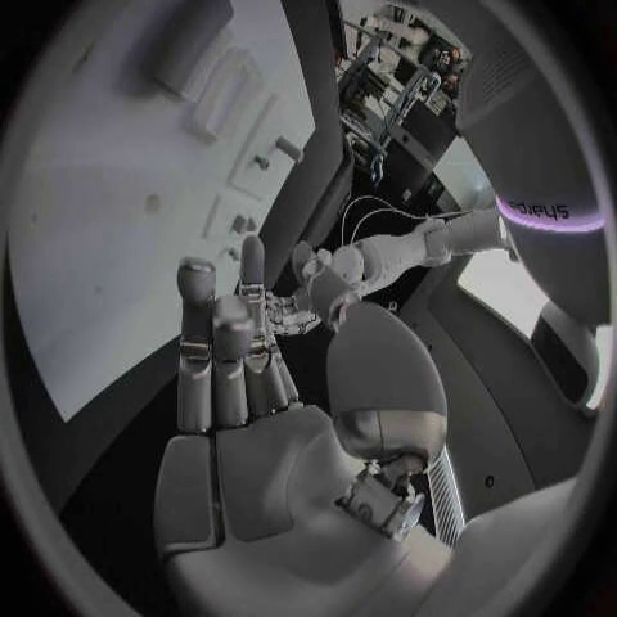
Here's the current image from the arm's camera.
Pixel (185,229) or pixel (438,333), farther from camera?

Pixel (438,333).

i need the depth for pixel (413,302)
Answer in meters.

2.228 m.

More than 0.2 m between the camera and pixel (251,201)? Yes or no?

Yes.

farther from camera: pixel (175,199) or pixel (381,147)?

Pixel (381,147).

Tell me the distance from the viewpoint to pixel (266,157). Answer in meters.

0.224 m.

